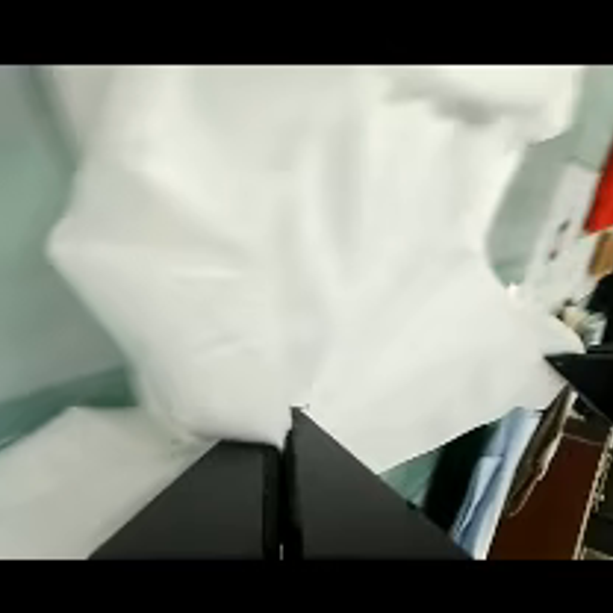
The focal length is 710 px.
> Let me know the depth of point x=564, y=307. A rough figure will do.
Around 118 cm.
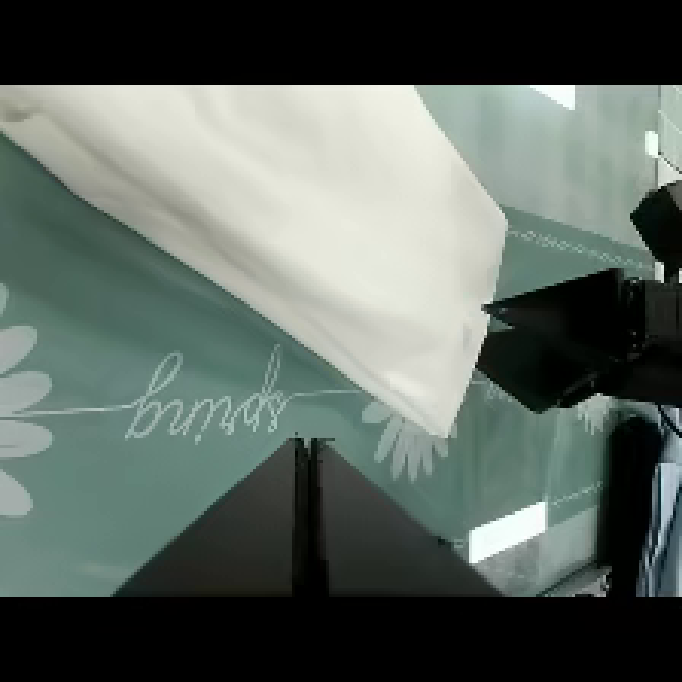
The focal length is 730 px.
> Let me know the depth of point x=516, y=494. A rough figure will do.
Around 58 cm.
